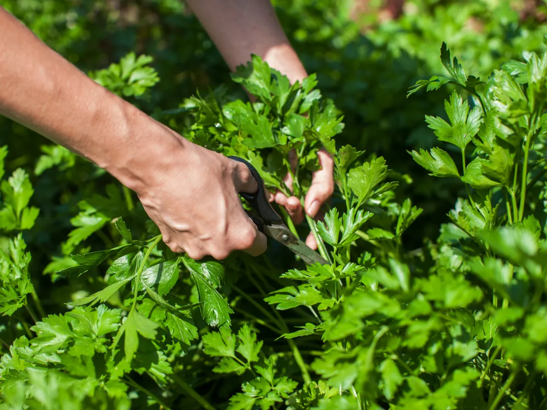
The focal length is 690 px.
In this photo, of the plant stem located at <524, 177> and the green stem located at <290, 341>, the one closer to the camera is the plant stem.
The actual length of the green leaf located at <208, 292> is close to six centimetres.
